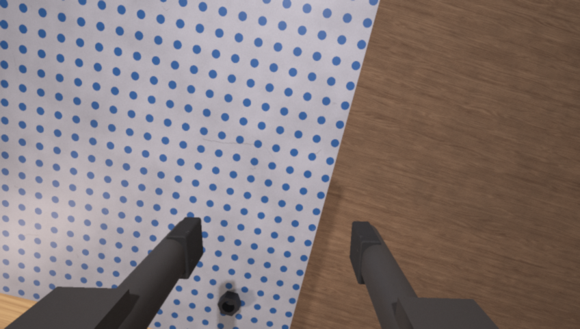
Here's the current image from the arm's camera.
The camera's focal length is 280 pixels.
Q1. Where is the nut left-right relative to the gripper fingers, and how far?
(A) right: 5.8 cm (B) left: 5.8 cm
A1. (B) left: 5.8 cm

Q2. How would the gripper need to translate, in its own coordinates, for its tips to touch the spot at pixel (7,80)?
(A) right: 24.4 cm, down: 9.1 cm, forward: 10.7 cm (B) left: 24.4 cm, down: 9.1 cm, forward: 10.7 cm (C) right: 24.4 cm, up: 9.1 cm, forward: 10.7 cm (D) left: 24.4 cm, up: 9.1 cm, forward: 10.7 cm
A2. (D) left: 24.4 cm, up: 9.1 cm, forward: 10.7 cm

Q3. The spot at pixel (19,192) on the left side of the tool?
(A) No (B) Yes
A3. (B) Yes

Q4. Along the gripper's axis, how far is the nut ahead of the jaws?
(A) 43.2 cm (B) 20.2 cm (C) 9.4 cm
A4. (C) 9.4 cm

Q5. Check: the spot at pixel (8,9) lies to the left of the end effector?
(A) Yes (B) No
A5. (A) Yes

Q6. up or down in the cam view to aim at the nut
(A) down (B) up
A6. (A) down

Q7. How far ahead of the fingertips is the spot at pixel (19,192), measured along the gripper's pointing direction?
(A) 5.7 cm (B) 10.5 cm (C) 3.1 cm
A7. (B) 10.5 cm

